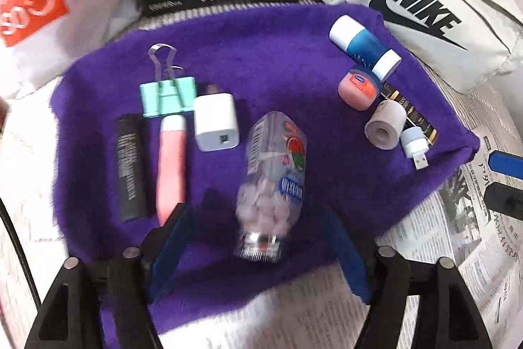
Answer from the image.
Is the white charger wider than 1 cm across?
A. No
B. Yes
B. Yes
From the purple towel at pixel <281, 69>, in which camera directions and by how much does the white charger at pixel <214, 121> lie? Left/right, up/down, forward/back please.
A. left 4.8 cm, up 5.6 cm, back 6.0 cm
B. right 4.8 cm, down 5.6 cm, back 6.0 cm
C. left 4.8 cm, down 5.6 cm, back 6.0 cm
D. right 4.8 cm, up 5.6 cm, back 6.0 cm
C. left 4.8 cm, down 5.6 cm, back 6.0 cm
